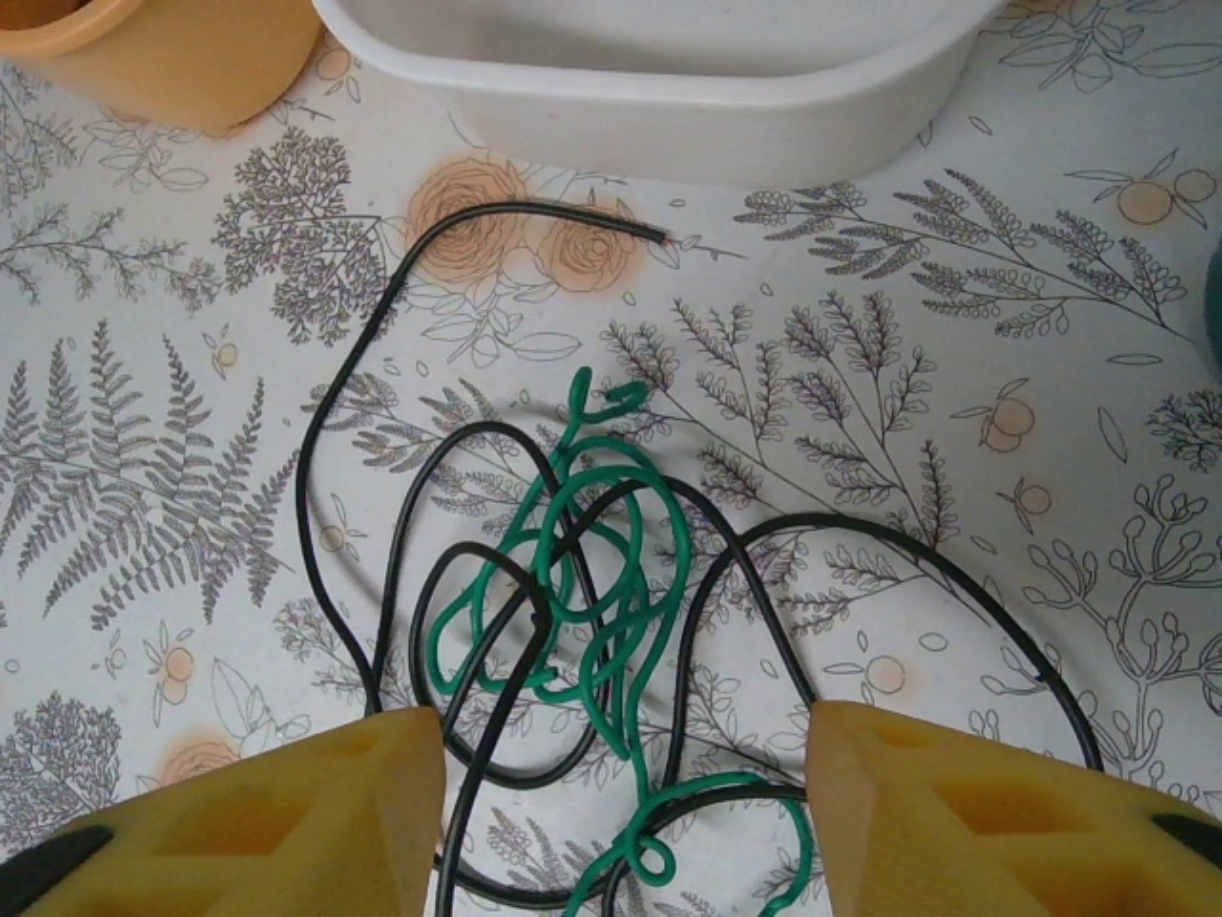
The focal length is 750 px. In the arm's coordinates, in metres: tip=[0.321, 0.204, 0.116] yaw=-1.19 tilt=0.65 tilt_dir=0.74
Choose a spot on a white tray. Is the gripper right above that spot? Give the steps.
White tray: at (650, 79)
Spot straight below the gripper: (724, 659)
Offset right in the image ≈ 0.000 m
Offset up in the image ≈ 0.115 m
Image right, in the arm's axes = (cos(yaw), sin(yaw)) = (cos(-1.19), sin(-1.19)) = (0.372, -0.928)
Image up, in the arm's axes = (-sin(yaw), cos(yaw)) = (0.928, 0.372)
Move = offset right × image right + offset up × image up = 0.000 × (0.372, -0.928) + 0.115 × (0.928, 0.372) = (0.107, 0.043) m
Goal = tip + move = (0.321, 0.204) + (0.107, 0.043) = (0.428, 0.247) m
Distance to move = √(0.107² + 0.043²) = 0.115 m
Lined up (within 0.02 m)? 0.115 ≥ 0.02, so no
